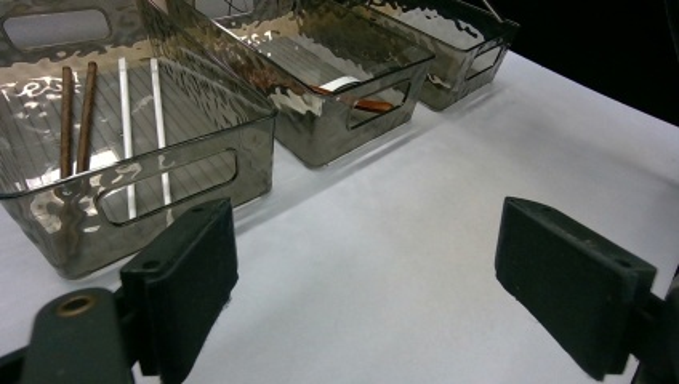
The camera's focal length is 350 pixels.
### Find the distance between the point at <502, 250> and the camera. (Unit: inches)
Looks like 3.7in.

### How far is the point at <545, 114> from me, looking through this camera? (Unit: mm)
Its depth is about 449mm.

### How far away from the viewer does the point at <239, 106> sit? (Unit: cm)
That's 27.4cm.

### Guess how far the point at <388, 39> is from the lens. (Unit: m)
The camera is 0.373m from the point at <388, 39>.

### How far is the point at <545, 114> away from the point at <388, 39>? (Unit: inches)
About 9.3in.

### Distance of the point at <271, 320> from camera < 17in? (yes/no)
Yes

